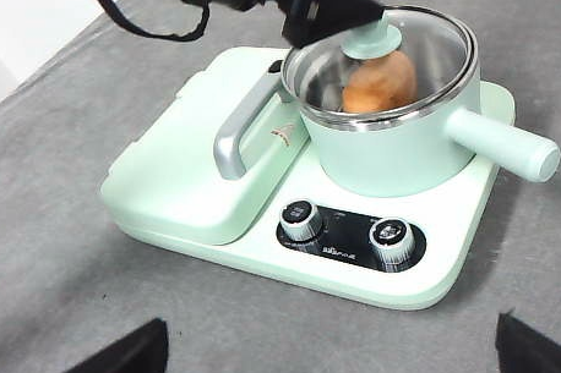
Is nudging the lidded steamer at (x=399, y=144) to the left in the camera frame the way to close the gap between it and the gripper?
Yes.
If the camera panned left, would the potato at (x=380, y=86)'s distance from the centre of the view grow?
Yes.
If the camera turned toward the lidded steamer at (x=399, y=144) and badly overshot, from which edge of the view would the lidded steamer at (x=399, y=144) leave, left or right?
Left.
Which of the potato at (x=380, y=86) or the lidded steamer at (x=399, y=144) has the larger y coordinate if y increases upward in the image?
The potato.
